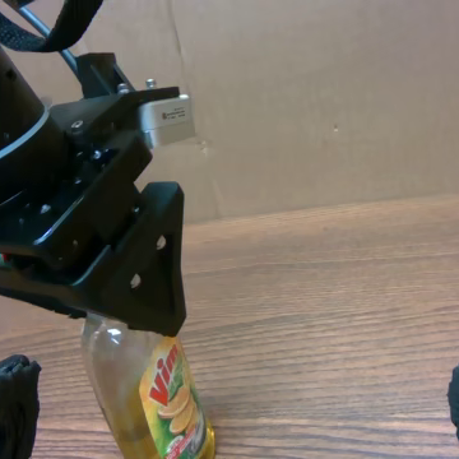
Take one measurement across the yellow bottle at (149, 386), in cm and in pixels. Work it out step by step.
Actual span ≈ 5.1 cm
Opposite edges: (100, 405), (189, 372)
Apparent span = √((189 − 100)² + (405 − 372)²) = 95 px
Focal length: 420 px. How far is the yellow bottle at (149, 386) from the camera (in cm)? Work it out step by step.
Depth = focal length × actual span ÷ apparent span = 420 × 5.1 ÷ 95 = 22.5 cm
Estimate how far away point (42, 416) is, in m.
0.348
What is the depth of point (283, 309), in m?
0.422
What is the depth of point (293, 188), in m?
0.621
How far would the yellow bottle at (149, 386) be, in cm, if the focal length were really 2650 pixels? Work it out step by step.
Depth = focal length × actual span ÷ apparent span = 2650 × 5.1 ÷ 95 = 142.3 cm
